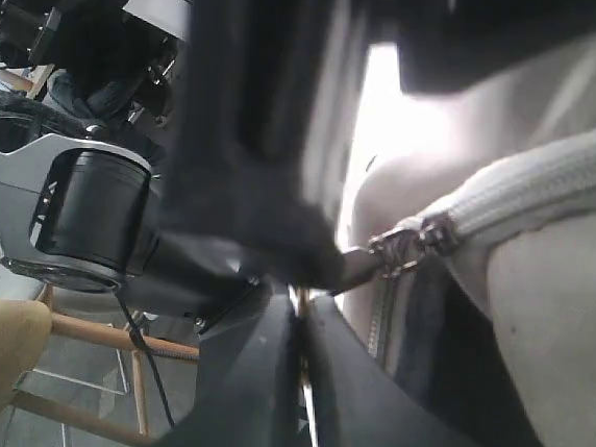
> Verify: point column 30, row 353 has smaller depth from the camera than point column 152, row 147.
yep
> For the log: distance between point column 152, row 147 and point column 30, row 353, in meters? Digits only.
1.80
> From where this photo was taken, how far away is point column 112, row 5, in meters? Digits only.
1.34
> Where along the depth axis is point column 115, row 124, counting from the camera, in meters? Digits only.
2.51
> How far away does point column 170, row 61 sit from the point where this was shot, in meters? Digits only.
2.65
